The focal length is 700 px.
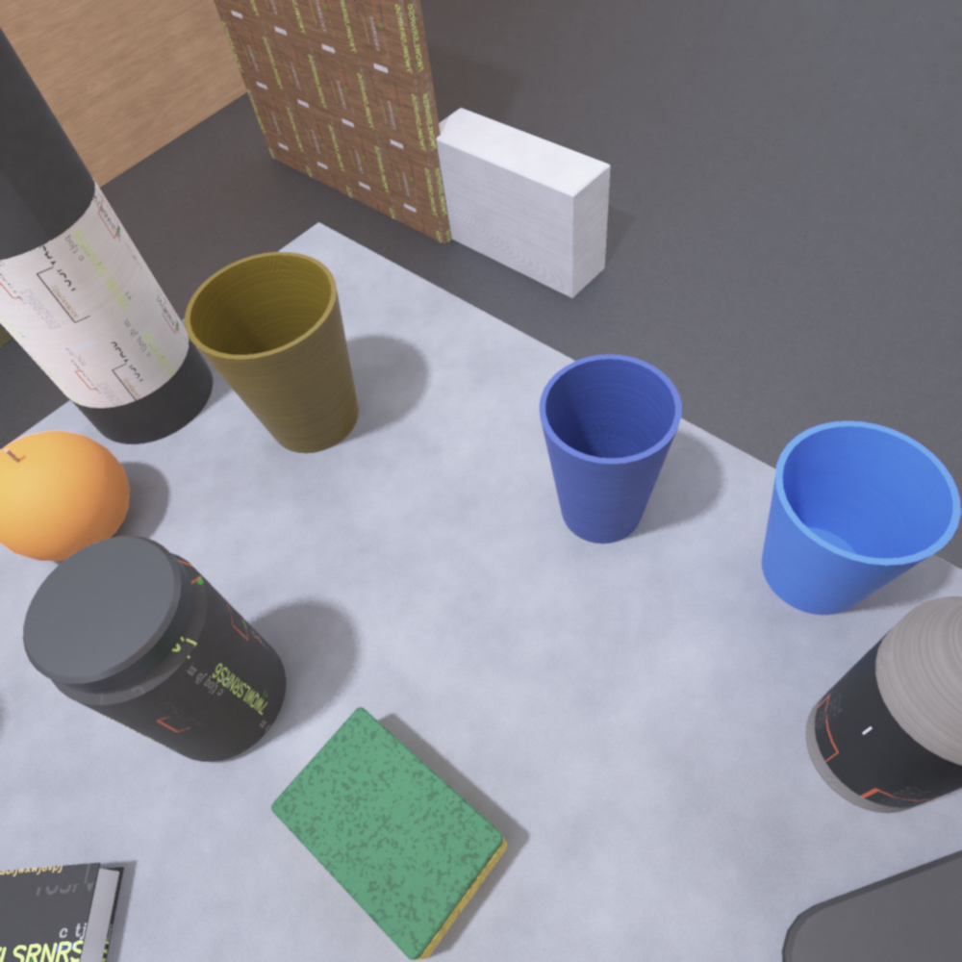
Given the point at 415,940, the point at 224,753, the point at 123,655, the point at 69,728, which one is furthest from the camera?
the point at 69,728

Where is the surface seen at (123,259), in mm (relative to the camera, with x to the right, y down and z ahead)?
(-206, -128, 406)

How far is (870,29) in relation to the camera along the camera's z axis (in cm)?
246.5

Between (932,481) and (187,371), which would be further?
(187,371)

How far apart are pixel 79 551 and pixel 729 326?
1717 millimetres

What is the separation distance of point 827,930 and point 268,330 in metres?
0.431

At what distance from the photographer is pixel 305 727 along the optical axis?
36.6 centimetres

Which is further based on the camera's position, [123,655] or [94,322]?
[94,322]

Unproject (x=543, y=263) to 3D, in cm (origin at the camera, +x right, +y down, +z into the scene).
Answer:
(16.3, -57.2, 184.8)

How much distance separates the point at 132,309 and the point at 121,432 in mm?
96

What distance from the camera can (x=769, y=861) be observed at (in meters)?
0.313

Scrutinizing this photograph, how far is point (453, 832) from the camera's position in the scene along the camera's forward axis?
1.001 feet

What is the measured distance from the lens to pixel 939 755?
24.5 centimetres

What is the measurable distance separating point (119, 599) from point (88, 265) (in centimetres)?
21.0

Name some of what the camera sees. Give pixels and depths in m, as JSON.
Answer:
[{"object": "sponge", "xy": [391, 832], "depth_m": 0.308}]

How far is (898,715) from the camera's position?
25.0cm

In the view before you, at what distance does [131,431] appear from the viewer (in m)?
0.474

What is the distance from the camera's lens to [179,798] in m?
0.353
